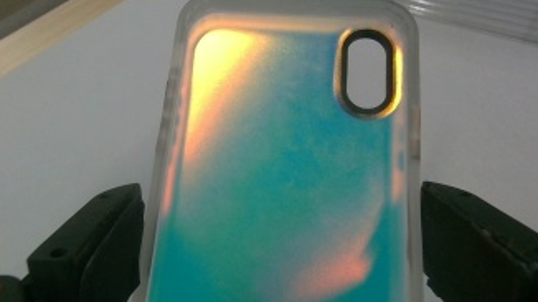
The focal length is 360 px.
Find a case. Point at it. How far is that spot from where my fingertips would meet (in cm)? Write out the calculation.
Where the fingertips would meet: at (275, 205), depth ≈ 11.4 cm
Case: at (283, 213), depth ≈ 8.8 cm
Ahead = object depth - fingertip depth = 8.8 - 11.4 = -2.6 cm
Right of the fingertips ≈ 0.0 cm
Down from the fingertips ≈ 0.0 cm
Straight-line distance = sqrt(ahead^2 + right^2 + down^2) = sqrt((-2.6)^2 + 0.0^2 + 0.0^2) = 2.6 cm
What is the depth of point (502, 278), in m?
0.063
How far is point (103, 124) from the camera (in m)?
0.244
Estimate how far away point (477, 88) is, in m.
0.226
